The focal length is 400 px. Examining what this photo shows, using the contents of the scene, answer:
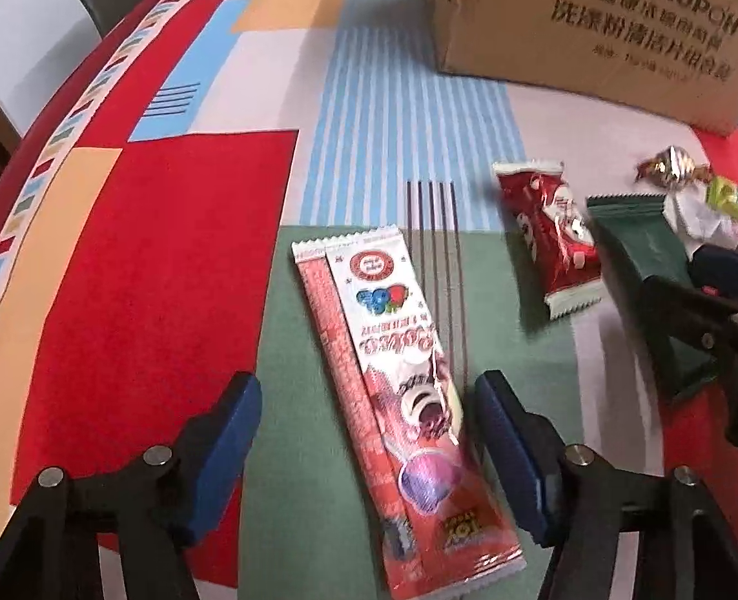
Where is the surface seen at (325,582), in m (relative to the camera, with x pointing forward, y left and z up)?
(0.096, 0.013, -0.084)

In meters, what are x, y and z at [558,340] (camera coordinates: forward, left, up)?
(0.127, -0.066, -0.015)

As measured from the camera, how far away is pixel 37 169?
0.16 meters

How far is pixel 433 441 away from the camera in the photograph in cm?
10.4

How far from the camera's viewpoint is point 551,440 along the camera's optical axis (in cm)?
8.1

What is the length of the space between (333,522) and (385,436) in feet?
0.10

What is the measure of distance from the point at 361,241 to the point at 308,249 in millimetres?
19

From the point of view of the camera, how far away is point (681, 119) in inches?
7.02

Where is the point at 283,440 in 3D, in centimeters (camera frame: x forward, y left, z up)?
(11.4, 2.6, -4.3)

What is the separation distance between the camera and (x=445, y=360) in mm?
117

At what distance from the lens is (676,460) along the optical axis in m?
0.11

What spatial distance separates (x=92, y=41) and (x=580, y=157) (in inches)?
42.72

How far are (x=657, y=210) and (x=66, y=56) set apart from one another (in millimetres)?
1076

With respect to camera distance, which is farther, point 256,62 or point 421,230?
point 256,62

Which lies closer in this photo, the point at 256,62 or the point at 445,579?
the point at 445,579

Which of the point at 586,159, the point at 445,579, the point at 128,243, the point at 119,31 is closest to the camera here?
the point at 445,579

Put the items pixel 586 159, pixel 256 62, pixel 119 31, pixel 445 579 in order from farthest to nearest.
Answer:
pixel 119 31
pixel 256 62
pixel 586 159
pixel 445 579

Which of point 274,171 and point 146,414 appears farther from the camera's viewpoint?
point 274,171

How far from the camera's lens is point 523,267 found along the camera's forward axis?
0.454 feet

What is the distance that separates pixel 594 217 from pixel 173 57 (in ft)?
0.87

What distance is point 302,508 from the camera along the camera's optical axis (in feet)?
0.35

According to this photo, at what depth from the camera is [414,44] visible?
0.20 meters

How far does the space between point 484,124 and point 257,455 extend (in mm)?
169
